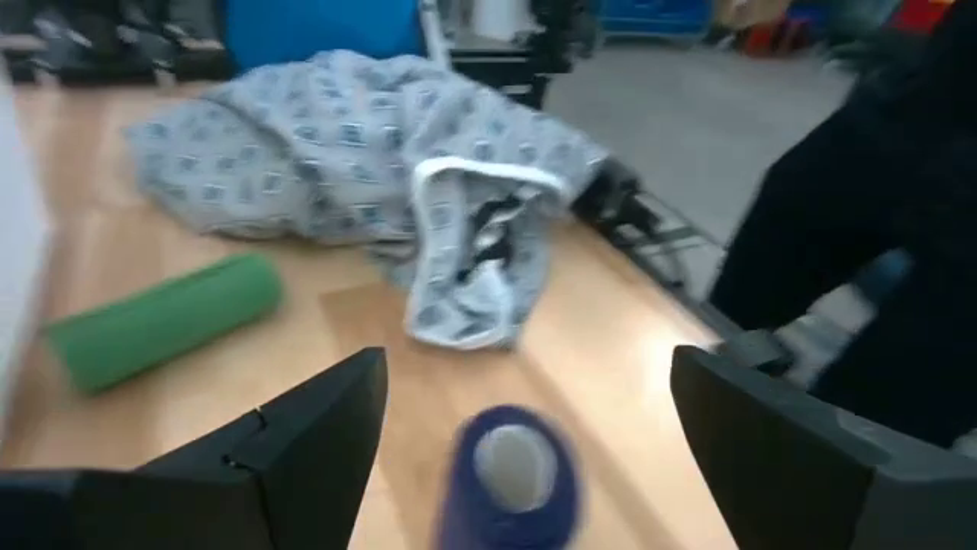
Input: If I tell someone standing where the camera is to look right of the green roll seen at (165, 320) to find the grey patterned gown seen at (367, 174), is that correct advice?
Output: yes
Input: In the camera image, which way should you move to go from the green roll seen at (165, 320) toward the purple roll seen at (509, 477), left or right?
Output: right
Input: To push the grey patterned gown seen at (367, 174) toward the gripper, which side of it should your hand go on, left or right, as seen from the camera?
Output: left
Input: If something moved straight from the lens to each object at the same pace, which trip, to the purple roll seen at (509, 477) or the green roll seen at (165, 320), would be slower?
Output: the green roll
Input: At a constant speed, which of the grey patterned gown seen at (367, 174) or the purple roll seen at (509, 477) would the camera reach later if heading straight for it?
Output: the grey patterned gown
